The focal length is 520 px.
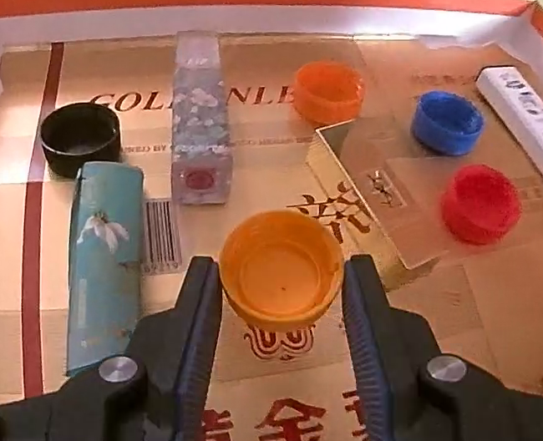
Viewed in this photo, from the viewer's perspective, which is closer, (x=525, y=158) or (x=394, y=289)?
(x=394, y=289)

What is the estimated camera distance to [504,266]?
0.598 feet

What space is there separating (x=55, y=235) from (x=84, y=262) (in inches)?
0.90

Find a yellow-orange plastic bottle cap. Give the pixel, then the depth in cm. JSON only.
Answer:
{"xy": [283, 278], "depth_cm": 12.7}

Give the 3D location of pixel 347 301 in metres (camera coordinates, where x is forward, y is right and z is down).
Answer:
(0.115, 0.017, 0.019)

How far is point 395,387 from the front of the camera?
0.266 feet

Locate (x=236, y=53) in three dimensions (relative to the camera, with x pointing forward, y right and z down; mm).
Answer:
(228, -16, -77)

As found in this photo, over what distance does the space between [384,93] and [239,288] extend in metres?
0.14

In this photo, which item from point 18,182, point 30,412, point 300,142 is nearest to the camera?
point 30,412

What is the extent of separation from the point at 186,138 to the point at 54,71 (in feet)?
0.29

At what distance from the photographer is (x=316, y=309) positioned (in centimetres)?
12.3

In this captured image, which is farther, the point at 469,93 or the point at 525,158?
the point at 469,93

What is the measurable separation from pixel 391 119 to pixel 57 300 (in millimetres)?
153

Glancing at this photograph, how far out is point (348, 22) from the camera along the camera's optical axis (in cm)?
24.1

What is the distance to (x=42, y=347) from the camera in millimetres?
142

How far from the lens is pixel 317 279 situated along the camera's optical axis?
0.13 metres

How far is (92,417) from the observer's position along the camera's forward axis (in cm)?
7.3

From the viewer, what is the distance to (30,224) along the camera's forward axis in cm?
16.1
